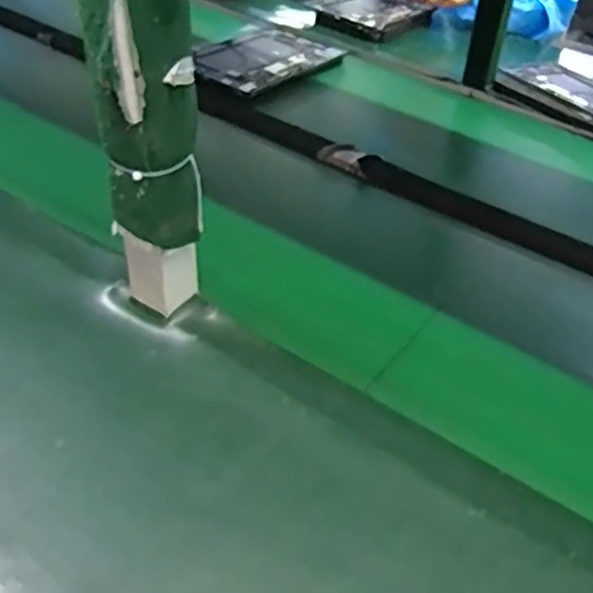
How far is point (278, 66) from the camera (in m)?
1.051
